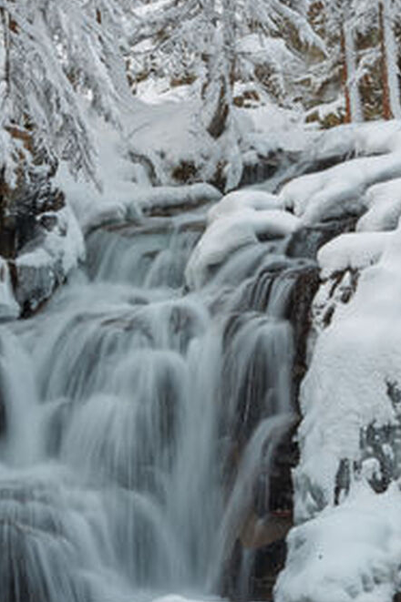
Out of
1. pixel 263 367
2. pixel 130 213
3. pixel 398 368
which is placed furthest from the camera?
pixel 130 213

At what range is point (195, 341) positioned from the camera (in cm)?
1077

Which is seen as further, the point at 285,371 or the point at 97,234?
the point at 97,234

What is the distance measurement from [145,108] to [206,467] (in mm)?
9991

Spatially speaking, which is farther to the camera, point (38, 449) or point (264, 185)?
point (264, 185)

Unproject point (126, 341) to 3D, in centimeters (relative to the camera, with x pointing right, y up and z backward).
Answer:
(-78, -42, -1123)

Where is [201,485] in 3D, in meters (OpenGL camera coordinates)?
(0.02, -1.67, -9.86)

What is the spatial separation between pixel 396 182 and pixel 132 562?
4.44 meters

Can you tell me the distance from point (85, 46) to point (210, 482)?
594cm

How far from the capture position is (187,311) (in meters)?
11.2

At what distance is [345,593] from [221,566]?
65.7 inches

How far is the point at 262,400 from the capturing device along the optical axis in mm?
9938

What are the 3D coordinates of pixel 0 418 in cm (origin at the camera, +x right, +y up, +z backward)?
(-199, -116, -1081)

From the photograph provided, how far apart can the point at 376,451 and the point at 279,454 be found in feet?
3.68

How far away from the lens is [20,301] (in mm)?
12618

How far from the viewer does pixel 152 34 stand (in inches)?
698

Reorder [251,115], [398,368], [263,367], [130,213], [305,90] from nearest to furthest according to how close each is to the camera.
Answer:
[398,368] < [263,367] < [130,213] < [251,115] < [305,90]

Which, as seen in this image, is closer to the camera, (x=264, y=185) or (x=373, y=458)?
(x=373, y=458)

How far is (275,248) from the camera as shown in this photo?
455 inches

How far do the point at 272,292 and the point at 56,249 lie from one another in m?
3.69

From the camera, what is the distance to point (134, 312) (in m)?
11.7

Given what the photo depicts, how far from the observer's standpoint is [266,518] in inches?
364

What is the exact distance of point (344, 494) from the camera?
8624mm
